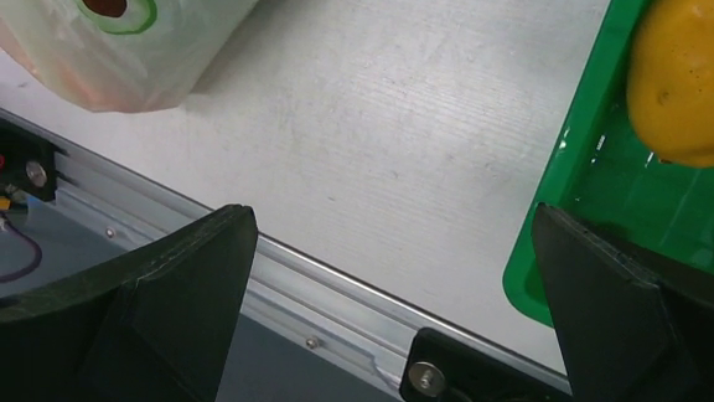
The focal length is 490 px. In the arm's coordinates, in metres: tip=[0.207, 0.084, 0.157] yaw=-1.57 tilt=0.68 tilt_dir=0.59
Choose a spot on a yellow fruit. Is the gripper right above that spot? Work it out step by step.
Yellow fruit: at (707, 56)
Spot straight below the gripper: (499, 103)
Offset right in the picture: about 0.091 m
Offset up in the picture: about 0.041 m
Picture right, in the arm's axes = (cos(yaw), sin(yaw)) = (cos(-1.57), sin(-1.57)) = (0.001, -1.000)
Picture up, in the arm's axes = (-sin(yaw), cos(yaw)) = (1.000, 0.001)
Move = offset right * picture right + offset up * picture up = 0.091 * (0.001, -1.000) + 0.041 * (1.000, 0.001) = (0.041, -0.091) m
New position = tip + move = (0.207, 0.084) + (0.041, -0.091) = (0.248, -0.007) m
Distance to move = sqrt(0.041^2 + (-0.091)^2) = 0.100 m
Lined up (within 0.02 m)? 0.100 >= 0.02, so no
